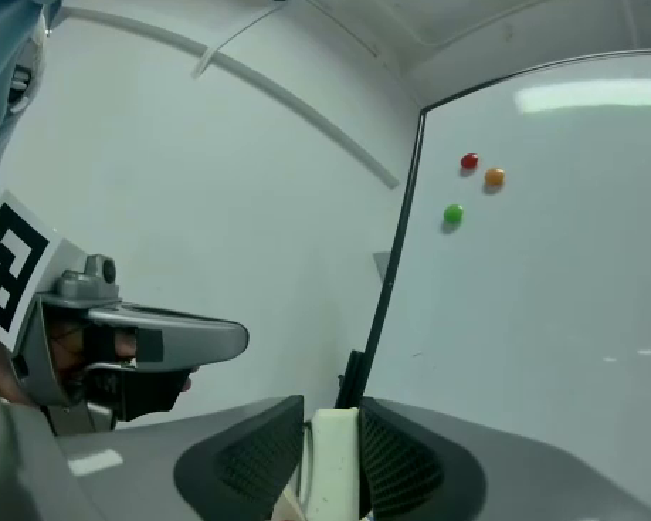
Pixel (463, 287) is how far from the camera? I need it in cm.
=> 22.8 cm.
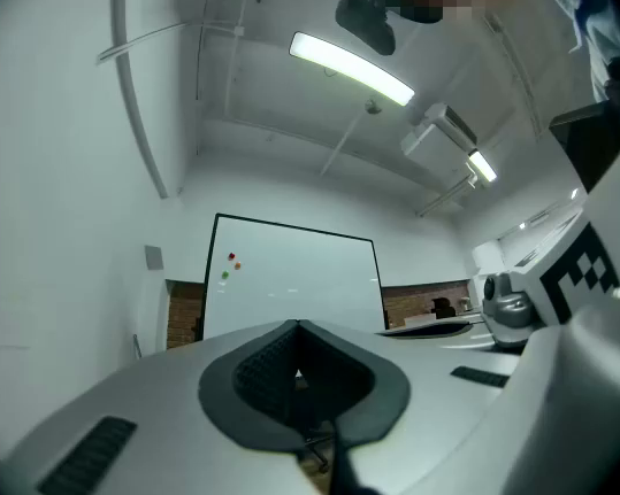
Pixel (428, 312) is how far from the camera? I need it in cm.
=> 249.8 cm.
